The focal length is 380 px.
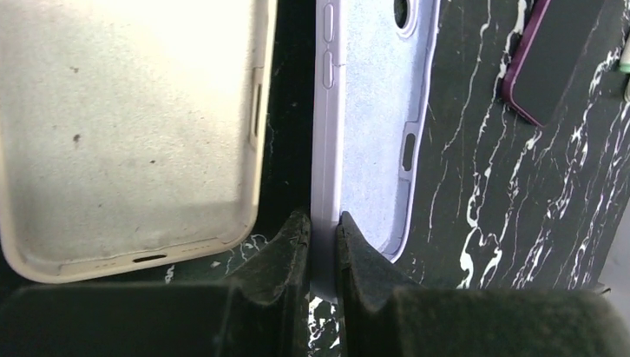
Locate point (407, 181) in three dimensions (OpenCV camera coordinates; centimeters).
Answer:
(4.6, 0.1, 18.7)

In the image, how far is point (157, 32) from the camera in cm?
11.5

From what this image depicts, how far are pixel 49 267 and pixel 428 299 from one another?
0.417 feet

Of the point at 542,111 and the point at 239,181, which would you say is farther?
the point at 542,111

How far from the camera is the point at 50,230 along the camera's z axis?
0.116 metres

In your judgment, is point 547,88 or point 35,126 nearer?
point 35,126

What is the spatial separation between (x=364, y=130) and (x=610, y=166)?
0.398 meters

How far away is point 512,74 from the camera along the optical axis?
0.229 metres

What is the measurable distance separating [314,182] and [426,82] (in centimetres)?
8.9

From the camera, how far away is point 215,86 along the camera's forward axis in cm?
13.0

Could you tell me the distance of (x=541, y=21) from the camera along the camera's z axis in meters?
0.224

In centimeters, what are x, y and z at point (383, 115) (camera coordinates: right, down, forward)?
(3.1, -2.8, 16.6)

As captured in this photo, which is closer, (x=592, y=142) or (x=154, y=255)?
(x=154, y=255)

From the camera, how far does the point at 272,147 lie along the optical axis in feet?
0.500

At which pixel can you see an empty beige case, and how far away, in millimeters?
[123,111], 117 millimeters

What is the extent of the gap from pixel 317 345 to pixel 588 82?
12.14 inches

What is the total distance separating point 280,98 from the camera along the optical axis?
148 millimetres

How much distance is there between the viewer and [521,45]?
0.228m
